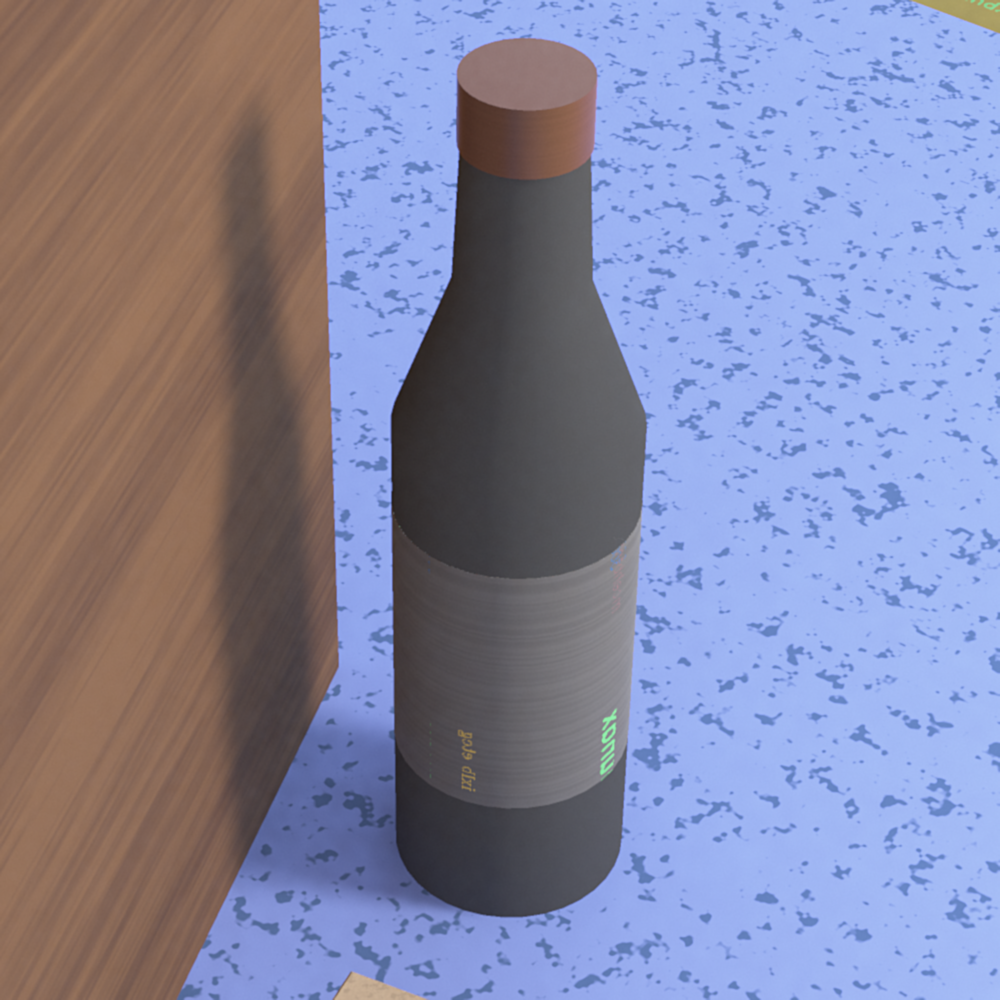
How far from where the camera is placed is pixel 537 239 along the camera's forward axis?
0.597m

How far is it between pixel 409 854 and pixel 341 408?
201mm

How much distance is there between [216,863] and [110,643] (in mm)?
126

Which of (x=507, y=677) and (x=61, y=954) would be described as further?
(x=507, y=677)

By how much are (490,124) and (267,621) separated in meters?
0.175

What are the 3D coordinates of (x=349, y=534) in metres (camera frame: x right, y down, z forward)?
(-0.045, 0.010, 0.829)

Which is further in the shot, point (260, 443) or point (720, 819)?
point (720, 819)

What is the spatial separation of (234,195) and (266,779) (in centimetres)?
18.3

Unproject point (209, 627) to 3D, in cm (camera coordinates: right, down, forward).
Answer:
(-6.9, 3.0, 65.8)

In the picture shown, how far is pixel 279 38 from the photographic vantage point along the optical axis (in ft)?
2.053

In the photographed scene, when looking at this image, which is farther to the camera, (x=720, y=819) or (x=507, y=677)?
(x=720, y=819)

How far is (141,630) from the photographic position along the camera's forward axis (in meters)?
0.609

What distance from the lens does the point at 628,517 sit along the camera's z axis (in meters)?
0.646

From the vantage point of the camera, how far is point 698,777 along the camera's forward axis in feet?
2.466

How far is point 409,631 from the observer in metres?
0.668

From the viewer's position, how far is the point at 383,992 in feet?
2.172

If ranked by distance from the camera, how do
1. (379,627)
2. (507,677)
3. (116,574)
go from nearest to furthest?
1. (116,574)
2. (507,677)
3. (379,627)

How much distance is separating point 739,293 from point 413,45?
197mm

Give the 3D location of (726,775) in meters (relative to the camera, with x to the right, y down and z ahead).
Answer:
(0.061, 0.075, 0.752)

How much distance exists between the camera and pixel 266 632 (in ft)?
2.315

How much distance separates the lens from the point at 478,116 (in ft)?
1.910

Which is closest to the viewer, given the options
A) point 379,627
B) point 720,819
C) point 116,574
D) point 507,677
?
point 116,574

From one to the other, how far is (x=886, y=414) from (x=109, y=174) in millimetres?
394
